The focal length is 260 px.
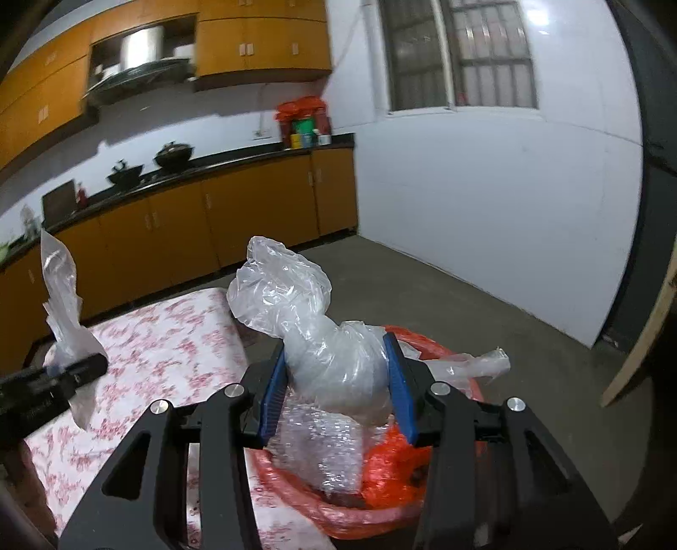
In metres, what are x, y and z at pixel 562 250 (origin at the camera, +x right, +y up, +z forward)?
(1.013, 0.112, 0.856)

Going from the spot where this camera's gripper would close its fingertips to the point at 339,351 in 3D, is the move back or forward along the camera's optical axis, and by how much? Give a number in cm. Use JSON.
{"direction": "back", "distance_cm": 1.9}

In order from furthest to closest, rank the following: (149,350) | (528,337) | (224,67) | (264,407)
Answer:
(224,67) > (528,337) > (149,350) > (264,407)

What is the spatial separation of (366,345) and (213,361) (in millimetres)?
302

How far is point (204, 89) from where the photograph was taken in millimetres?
1504

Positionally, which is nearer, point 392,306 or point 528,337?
point 528,337

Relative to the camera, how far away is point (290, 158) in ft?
5.467

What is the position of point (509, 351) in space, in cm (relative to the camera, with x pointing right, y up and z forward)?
(72.2, -32.5, 90.1)

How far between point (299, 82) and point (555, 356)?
2755 millimetres

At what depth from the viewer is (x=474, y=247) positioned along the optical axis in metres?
1.320

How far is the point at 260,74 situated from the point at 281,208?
1.164 m

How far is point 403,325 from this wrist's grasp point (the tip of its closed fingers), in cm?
109.0

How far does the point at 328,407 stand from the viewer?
104 mm

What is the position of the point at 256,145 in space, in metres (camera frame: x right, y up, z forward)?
(-0.716, 1.123, 1.977)

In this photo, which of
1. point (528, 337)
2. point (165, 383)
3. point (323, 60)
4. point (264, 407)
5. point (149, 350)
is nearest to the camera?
point (264, 407)

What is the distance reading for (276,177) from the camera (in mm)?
1672

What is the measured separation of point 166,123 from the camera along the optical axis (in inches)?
58.14

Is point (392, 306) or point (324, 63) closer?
point (392, 306)

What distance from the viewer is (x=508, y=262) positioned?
1151 mm

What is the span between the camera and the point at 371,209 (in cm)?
199.0

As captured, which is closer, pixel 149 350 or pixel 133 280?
pixel 149 350

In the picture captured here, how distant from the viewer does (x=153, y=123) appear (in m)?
1.407

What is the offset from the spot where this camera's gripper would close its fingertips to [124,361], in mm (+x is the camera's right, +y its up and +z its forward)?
(-361, -108, 179)

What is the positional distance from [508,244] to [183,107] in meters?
2.467

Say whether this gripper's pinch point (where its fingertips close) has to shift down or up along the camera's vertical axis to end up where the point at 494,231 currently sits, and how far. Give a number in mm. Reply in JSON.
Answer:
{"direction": "up", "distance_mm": 263}

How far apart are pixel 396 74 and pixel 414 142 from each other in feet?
2.127

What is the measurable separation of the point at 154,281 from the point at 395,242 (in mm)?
1737
